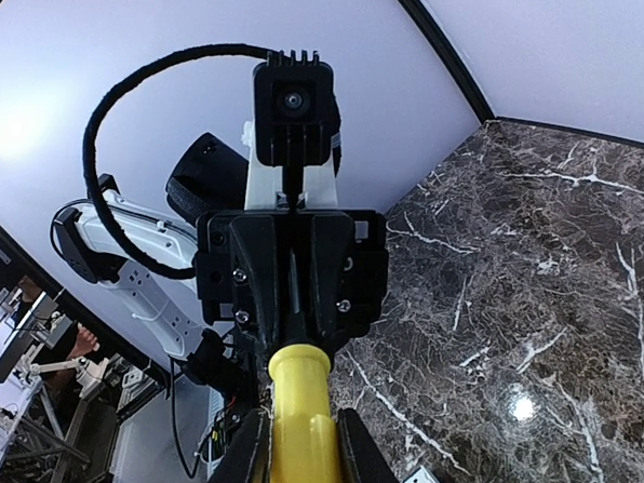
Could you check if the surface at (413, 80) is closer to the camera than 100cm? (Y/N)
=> Y.
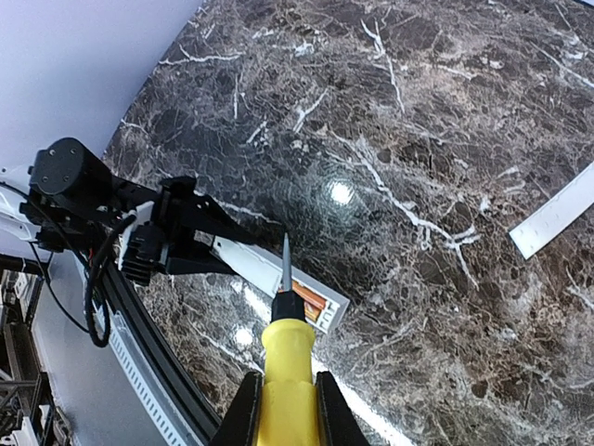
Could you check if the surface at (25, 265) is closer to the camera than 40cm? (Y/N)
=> N.
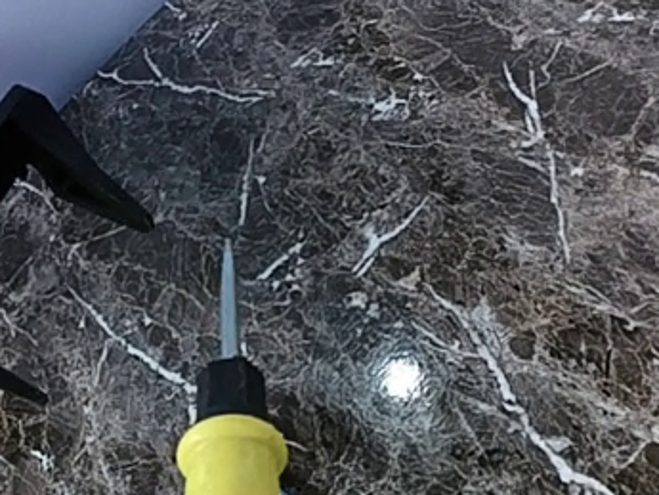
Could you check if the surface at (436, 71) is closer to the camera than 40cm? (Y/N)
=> N.
